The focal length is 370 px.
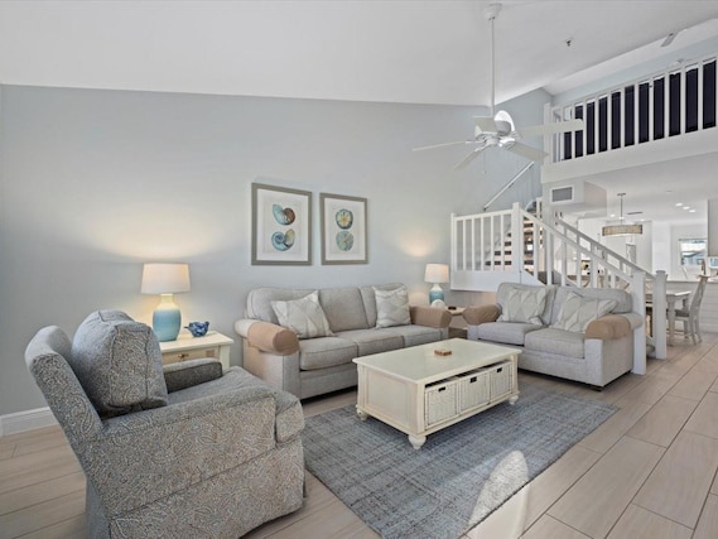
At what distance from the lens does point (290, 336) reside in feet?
9.75

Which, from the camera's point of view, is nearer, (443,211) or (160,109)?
(160,109)

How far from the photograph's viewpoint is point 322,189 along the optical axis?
428cm

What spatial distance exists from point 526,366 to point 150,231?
12.2 feet

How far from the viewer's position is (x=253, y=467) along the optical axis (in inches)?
63.7

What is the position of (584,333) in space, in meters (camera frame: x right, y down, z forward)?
(2.07, 0.59, 3.34)

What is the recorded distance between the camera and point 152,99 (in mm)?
3191

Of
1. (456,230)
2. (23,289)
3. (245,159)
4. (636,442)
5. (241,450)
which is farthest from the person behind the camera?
(456,230)

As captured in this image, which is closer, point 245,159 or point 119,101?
point 119,101

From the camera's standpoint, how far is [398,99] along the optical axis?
162 inches

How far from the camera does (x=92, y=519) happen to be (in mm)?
1544

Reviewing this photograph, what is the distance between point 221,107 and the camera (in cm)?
356

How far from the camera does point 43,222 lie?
282cm

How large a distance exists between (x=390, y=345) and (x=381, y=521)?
1.99 m

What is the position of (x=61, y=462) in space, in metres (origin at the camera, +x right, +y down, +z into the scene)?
(-1.80, 1.17, 2.34)

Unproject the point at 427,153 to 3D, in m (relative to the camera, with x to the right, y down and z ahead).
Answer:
(0.99, -1.67, 5.35)

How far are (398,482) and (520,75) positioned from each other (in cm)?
390

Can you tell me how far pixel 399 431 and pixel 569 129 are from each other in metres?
2.55

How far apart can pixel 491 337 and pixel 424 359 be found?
1583mm

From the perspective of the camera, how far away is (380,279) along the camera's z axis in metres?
4.81

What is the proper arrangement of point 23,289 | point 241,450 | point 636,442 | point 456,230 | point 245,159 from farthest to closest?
point 456,230 > point 245,159 > point 23,289 > point 636,442 > point 241,450

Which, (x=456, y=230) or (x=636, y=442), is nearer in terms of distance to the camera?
(x=636, y=442)

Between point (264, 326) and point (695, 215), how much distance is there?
10.4 metres
